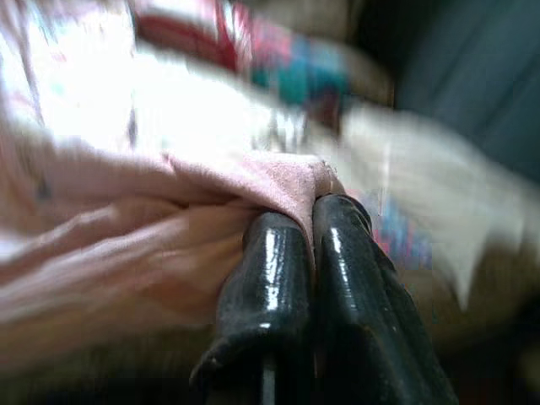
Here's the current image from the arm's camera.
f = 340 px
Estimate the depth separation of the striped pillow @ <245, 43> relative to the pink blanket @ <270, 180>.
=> The striped pillow @ <245, 43> is 90.8 cm farther back.
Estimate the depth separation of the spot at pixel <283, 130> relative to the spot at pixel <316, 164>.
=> The spot at pixel <283, 130> is 80.3 cm farther back.
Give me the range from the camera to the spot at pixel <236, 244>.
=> I'd say 9.5 cm.
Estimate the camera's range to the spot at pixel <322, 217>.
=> Roughly 7.7 cm from the viewpoint.
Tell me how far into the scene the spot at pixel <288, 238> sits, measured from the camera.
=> Maybe 7.0 cm.
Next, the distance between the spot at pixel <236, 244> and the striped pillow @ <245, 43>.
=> ~102.0 cm
